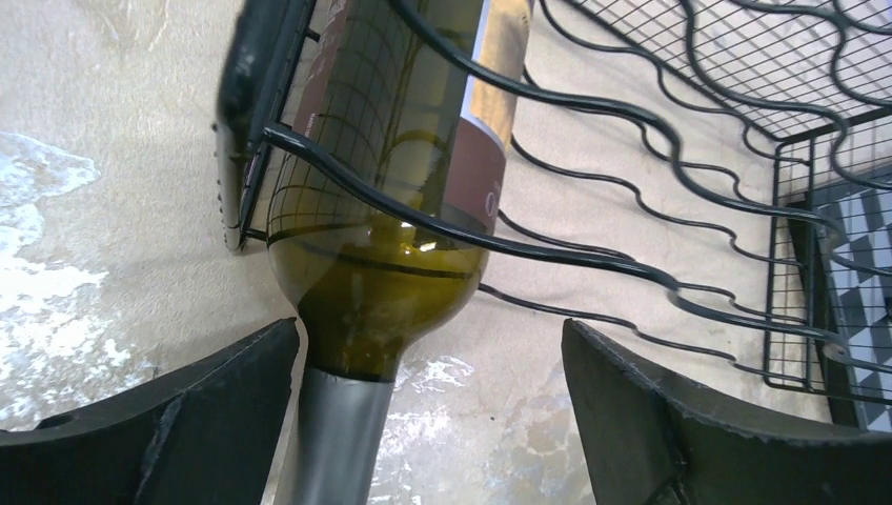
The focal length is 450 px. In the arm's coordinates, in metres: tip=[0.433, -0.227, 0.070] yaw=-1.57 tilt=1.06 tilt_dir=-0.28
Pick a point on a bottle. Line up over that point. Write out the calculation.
Bottle: at (410, 121)
Spot straight below the gripper: (428, 330)
Offset right in the picture: about -0.018 m
Offset up in the picture: about 0.057 m
Picture right, in the arm's axes = (cos(yaw), sin(yaw)) = (cos(-1.57), sin(-1.57)) = (0.001, -1.000)
Picture up, in the arm's axes = (-sin(yaw), cos(yaw)) = (1.000, 0.001)
Move = offset right * picture right + offset up * picture up = -0.018 * (0.001, -1.000) + 0.057 * (1.000, 0.001) = (0.057, 0.018) m
Goal = tip + move = (0.433, -0.227) + (0.057, 0.018) = (0.490, -0.209) m
Distance to move = sqrt(0.057^2 + 0.018^2) = 0.060 m
Lined up to begin with (within 0.02 m)? 0.060 >= 0.02, so no
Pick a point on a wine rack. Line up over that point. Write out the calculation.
Wine rack: at (785, 62)
Spot straight below the gripper: (428, 330)
Offset right in the picture: about 0.357 m
Offset up in the picture: about 0.229 m
Picture right, in the arm's axes = (cos(yaw), sin(yaw)) = (cos(-1.57), sin(-1.57)) = (0.001, -1.000)
Picture up, in the arm's axes = (-sin(yaw), cos(yaw)) = (1.000, 0.001)
Move = offset right * picture right + offset up * picture up = 0.357 * (0.001, -1.000) + 0.229 * (1.000, 0.001) = (0.229, -0.357) m
Goal = tip + move = (0.433, -0.227) + (0.229, -0.357) = (0.662, -0.584) m
Distance to move = sqrt(0.229^2 + (-0.357)^2) = 0.424 m
Lined up to begin with (within 0.02 m)? 0.424 >= 0.02, so no
